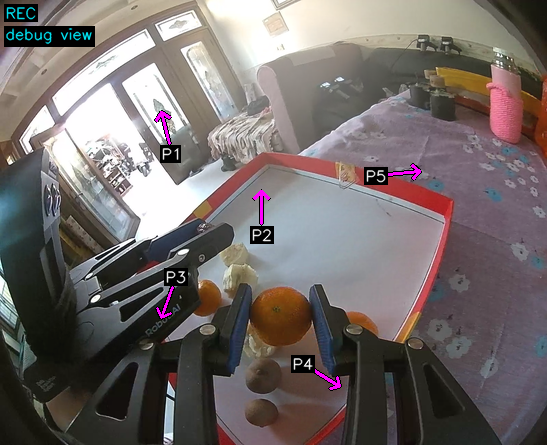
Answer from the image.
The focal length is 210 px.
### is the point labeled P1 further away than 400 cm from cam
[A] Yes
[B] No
B

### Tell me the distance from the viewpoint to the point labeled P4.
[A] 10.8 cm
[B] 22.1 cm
A

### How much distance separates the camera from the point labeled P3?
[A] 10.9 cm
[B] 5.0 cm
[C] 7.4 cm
C

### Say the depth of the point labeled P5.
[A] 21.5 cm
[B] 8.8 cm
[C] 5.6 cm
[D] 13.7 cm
A

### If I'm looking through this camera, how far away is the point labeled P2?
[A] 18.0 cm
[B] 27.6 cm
B

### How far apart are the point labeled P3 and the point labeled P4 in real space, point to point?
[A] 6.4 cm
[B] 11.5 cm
B

